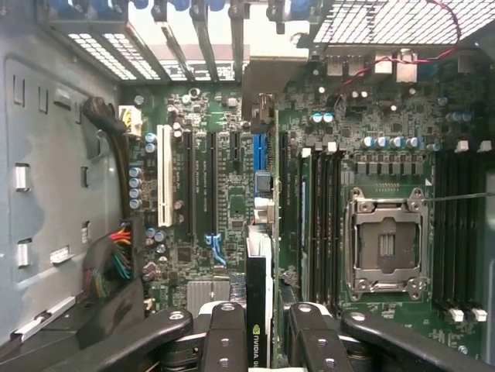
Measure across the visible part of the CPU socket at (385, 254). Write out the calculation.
Real size ≈ 8.3 cm
Edge pixels: (385, 199), (385, 291)
Size in the image = 291 − 199 = 92 px
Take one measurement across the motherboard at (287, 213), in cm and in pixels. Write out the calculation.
Real size ≈ 30.3 cm
Edge pixels: (144, 216), (482, 210)
Size in the image = √((482 − 144)² + (216 − 210)²) = 338 px
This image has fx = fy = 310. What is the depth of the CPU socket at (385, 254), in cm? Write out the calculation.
Depth = focal length × real size ÷ size in the image = 310 × 8.3 ÷ 92 = 28.0 cm
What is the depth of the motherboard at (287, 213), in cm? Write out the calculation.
Depth = focal length × real size ÷ size in the image = 310 × 30.3 ÷ 338 = 27.8 cm
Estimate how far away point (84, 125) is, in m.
0.211
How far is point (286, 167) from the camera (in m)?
0.269
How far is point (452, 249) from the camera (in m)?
0.273
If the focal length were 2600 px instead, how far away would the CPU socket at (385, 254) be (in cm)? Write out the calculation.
Depth = focal length × real size ÷ size in the image = 2600 × 8.3 ÷ 92 = 234.6 cm
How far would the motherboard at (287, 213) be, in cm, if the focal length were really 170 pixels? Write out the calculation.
Depth = focal length × real size ÷ size in the image = 170 × 30.3 ÷ 338 = 15.2 cm
